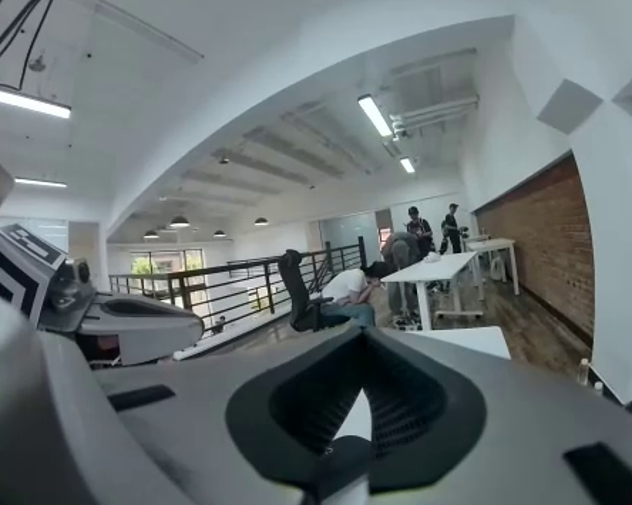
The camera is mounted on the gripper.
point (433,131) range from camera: 2.56 m
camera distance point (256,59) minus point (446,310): -0.84 m
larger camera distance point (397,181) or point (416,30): Point (397,181)
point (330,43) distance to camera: 0.90 m
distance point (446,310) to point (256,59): 2.87 m
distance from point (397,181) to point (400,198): 0.34 m
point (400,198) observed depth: 3.72 m
